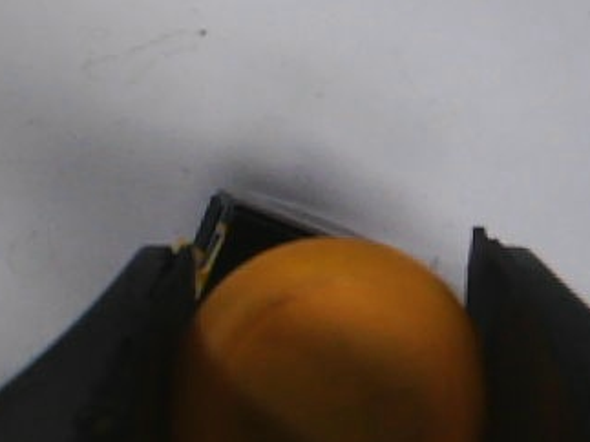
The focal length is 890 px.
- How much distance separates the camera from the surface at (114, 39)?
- 17.5 cm.
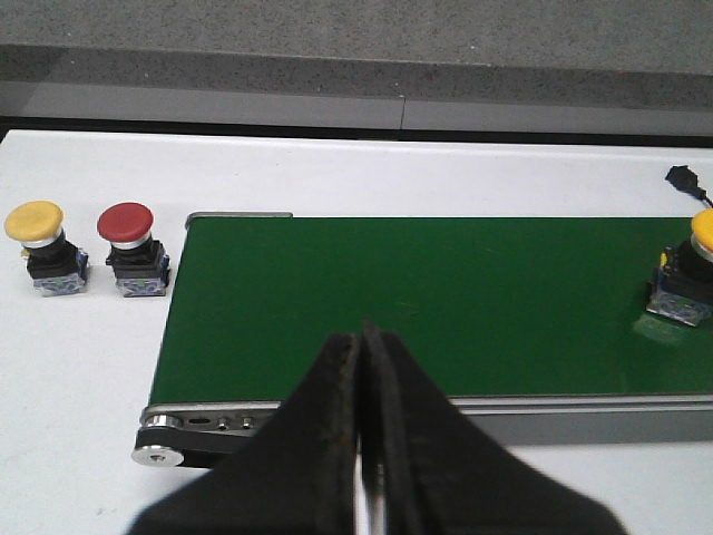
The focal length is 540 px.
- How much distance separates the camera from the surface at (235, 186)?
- 53.7 cm.
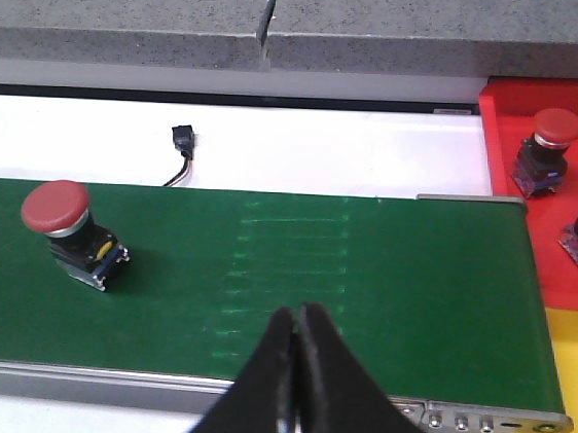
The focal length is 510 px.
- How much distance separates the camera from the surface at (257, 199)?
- 38.6 cm.
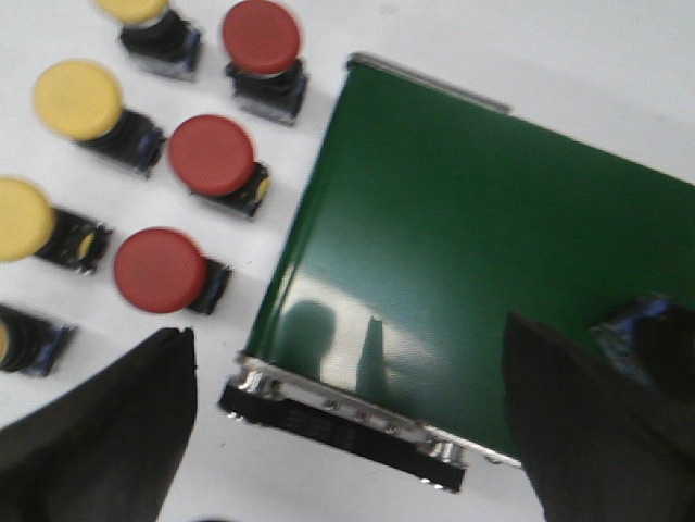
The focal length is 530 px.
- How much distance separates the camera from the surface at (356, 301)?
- 23.6 cm.
